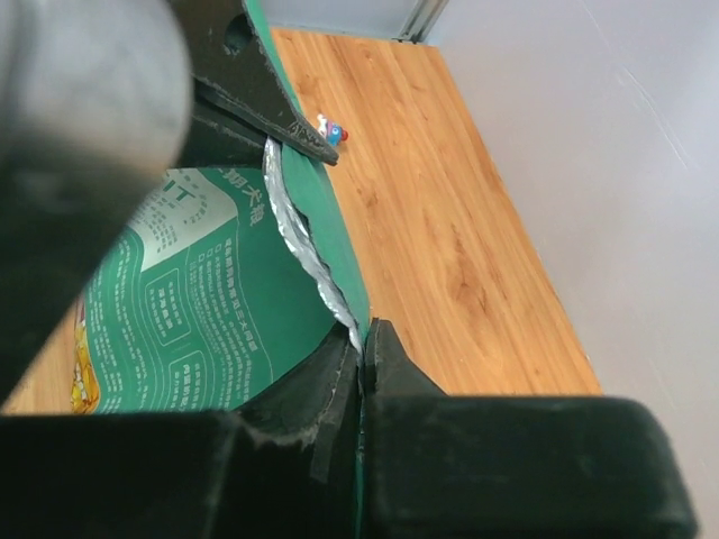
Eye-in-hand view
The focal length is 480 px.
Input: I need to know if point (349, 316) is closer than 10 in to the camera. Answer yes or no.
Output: Yes.
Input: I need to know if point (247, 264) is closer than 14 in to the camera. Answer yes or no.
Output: Yes.
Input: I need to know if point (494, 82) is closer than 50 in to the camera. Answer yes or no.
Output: Yes.
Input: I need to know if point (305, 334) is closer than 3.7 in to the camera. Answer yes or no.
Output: No.
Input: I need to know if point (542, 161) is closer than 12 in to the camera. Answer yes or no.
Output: No.
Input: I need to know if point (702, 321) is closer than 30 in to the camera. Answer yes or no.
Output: Yes.
